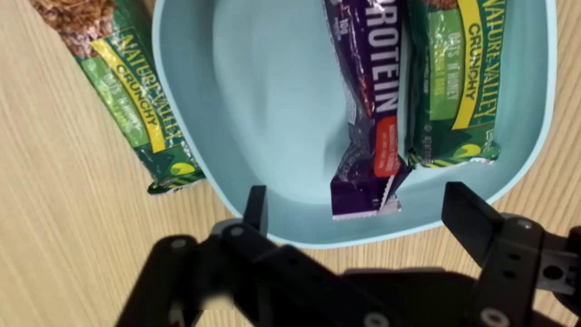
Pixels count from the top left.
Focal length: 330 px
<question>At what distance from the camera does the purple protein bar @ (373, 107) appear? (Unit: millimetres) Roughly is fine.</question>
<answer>154</answer>
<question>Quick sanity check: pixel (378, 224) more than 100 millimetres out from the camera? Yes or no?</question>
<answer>Yes</answer>
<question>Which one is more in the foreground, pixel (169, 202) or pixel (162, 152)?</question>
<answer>pixel (162, 152)</answer>
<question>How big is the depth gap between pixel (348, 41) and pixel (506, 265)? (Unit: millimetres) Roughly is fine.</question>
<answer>59</answer>
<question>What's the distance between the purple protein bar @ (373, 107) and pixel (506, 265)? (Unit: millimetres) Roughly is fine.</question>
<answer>88</answer>
